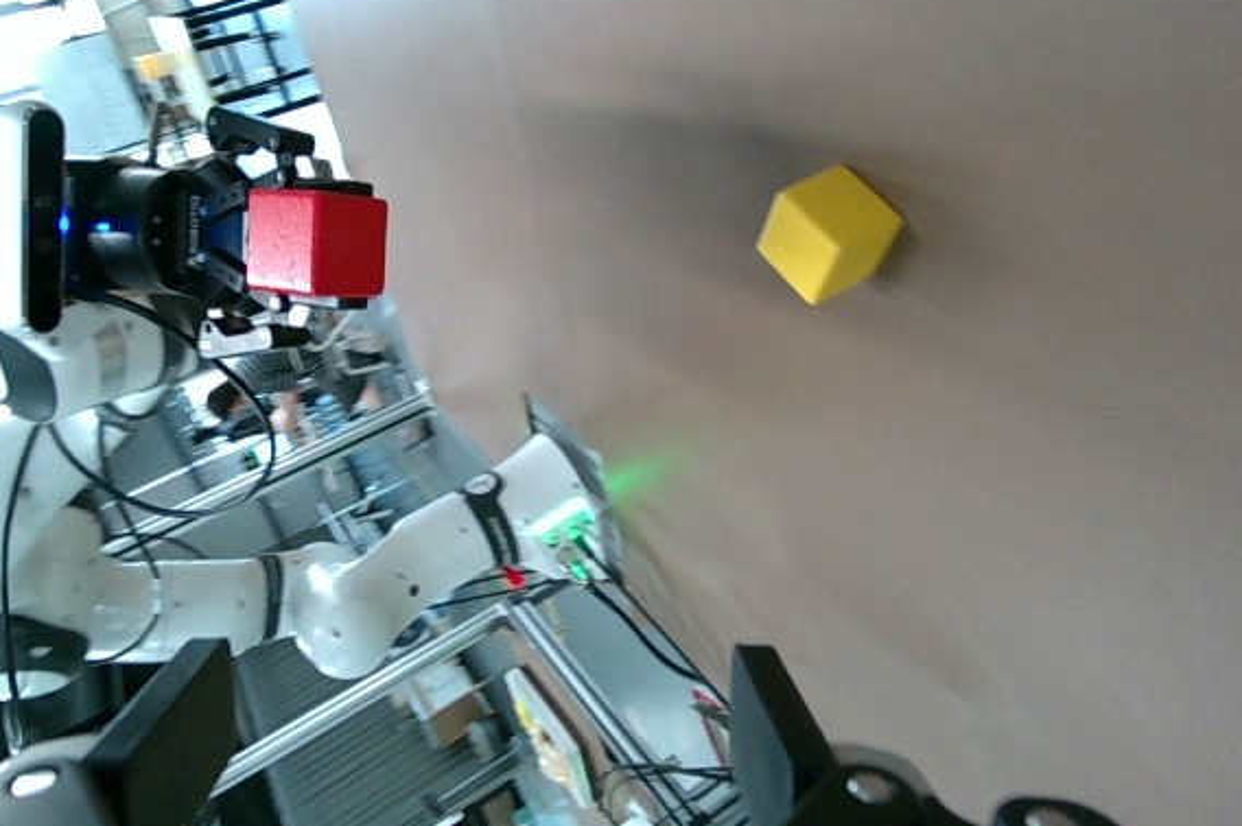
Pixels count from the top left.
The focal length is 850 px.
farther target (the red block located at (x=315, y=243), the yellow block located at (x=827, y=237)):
The yellow block
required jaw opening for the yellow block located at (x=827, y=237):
2.5 in
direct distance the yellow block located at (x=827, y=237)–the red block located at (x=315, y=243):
10.1 in
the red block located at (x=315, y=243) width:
1.8 in
